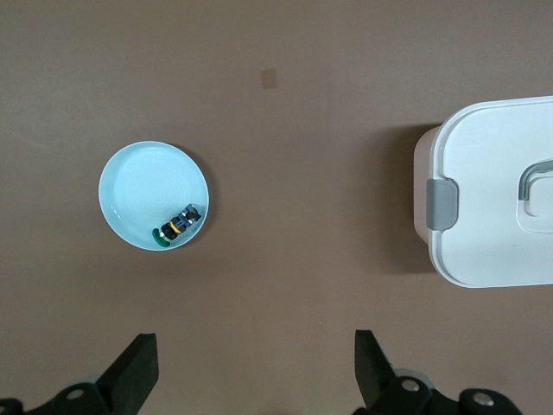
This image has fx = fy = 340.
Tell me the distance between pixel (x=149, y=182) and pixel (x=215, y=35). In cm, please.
That's roughly 26 centimeters.
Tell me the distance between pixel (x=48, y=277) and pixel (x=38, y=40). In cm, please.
That's roughly 40 centimeters.
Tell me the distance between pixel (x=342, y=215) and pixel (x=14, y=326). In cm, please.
That's roughly 65 centimeters.
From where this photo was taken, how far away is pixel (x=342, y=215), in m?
Pixel (x=342, y=215) sits about 0.58 meters away.
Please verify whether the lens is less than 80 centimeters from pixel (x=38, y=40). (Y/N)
Y
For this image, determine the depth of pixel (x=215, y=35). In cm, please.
The depth is 53 centimeters.
